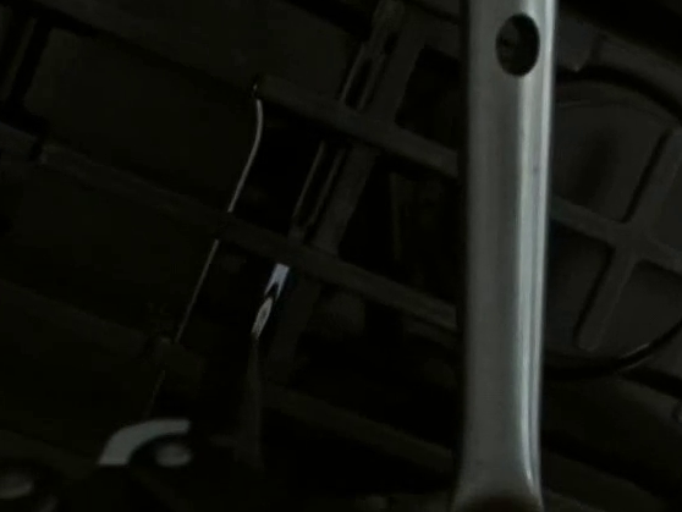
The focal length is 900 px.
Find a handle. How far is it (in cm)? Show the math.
Location: (498, 496)
Opposite edges: (465, 246), (544, 248)
Span in the image = sqrt((544 - 465)^2 + (248 - 246)^2) = 79 px
Physical span ≈ 2.1 cm
Depth = focal length * physical span / span in the image = 900 * 2.1 / 79 = 23.9 cm
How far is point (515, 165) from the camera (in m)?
0.224
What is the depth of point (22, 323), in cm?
34.2
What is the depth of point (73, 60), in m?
0.344
